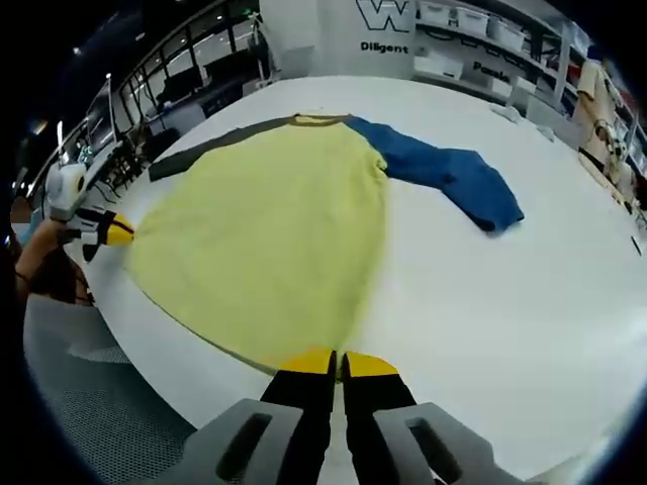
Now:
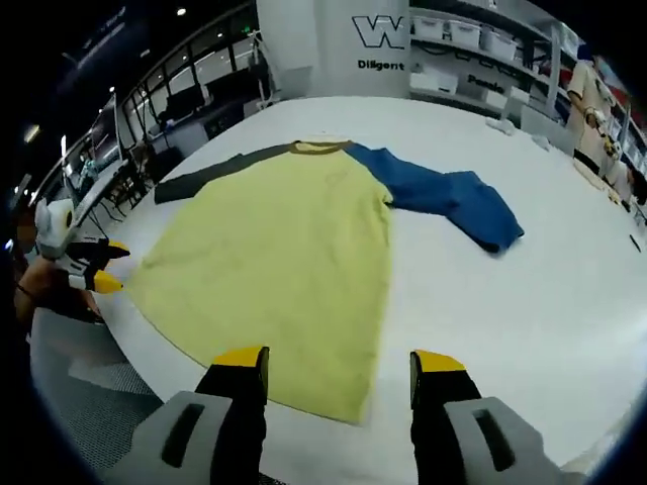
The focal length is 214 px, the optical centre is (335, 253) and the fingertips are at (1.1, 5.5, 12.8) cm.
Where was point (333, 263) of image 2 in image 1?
[326, 231]
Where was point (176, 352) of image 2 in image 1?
[166, 318]
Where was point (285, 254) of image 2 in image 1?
[279, 222]
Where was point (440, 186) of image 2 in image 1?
[437, 159]
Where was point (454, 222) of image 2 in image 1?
[449, 197]
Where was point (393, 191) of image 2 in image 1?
[389, 160]
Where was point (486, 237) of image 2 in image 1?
[482, 214]
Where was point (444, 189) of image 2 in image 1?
[441, 162]
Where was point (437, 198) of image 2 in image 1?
[433, 171]
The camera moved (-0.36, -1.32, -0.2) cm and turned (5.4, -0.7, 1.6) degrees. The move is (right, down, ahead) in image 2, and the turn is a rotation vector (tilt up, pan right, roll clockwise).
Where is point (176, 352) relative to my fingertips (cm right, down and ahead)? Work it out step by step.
Match in image 1: (166, 318)
Lens distortion: too large to triangulate
Estimated depth ≈ 16.2 cm
Right of the camera ≈ -16.9 cm
Down from the camera ≈ 10.5 cm
Offset = (right, down, depth) − fingertips = (-16.9, 10.5, 16.2) − (1.1, 5.5, 12.8) = (-18.0, 5.0, 3.4) cm
Would closing now pinch that exact spot? no
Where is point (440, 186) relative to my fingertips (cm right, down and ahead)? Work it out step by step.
Match in image 1: (437, 159)
Lens distortion: too large to triangulate
Estimated depth ≈ 26.3 cm
Right of the camera ≈ 14.6 cm
Down from the camera ≈ -9.3 cm
Offset = (right, down, depth) − fingertips = (14.6, -9.3, 26.3) − (1.1, 5.5, 12.8) = (13.5, -14.8, 13.5) cm
Would closing now pinch that exact spot? no
